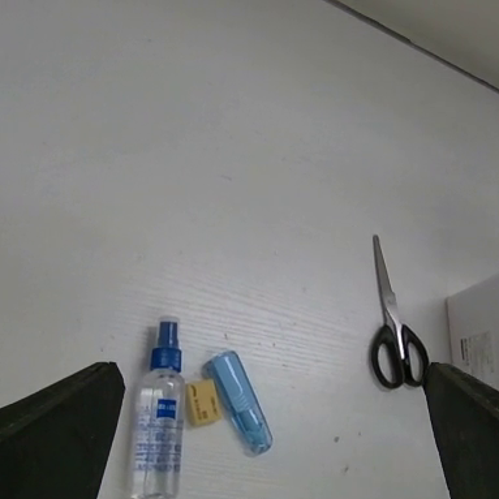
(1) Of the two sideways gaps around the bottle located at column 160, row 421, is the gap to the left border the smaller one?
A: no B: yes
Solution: B: yes
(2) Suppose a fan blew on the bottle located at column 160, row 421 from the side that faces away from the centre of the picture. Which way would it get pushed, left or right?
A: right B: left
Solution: A: right
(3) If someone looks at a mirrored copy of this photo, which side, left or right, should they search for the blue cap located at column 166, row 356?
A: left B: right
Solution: B: right
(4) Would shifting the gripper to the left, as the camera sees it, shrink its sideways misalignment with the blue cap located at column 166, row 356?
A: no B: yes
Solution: B: yes
